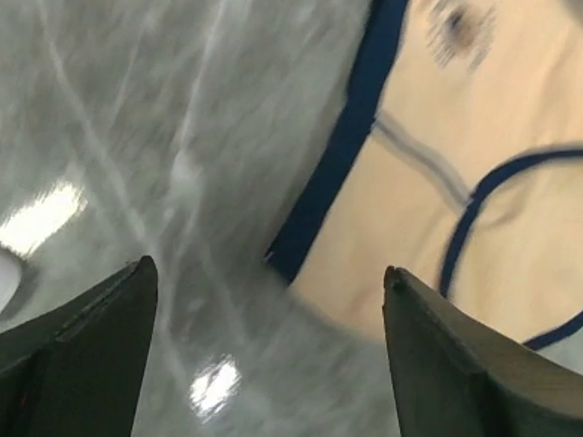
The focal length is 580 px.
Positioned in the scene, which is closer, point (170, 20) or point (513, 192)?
point (170, 20)

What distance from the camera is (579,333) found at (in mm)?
301

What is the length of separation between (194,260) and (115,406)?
13.2 cm

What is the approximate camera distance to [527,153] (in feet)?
0.959

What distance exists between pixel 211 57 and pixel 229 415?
15.5cm

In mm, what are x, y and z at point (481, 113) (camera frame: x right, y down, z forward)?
(93, -52, 285)

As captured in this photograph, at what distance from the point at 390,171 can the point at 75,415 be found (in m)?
0.201

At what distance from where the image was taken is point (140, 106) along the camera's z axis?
0.245 m

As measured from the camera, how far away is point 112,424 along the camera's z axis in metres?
0.118

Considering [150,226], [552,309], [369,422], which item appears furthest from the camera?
[552,309]

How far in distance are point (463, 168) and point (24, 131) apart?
0.649 feet

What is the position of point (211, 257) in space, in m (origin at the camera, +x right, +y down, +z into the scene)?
(-0.034, 0.017, 0.251)

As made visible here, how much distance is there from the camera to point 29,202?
232mm

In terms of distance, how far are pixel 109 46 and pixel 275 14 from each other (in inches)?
2.95

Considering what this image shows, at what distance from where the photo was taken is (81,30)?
239mm

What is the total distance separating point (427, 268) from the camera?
0.907ft

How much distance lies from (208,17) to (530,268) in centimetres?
19.7

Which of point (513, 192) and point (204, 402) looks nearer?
point (204, 402)

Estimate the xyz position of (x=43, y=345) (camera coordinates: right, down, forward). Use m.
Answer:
(-0.039, 0.020, 0.091)

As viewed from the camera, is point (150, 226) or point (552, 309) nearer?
point (150, 226)

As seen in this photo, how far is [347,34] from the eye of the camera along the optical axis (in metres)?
0.271

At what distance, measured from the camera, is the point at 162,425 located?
9.58 inches

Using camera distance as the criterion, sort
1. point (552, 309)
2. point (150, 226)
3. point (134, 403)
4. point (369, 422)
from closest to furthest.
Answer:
point (134, 403) < point (150, 226) < point (369, 422) < point (552, 309)
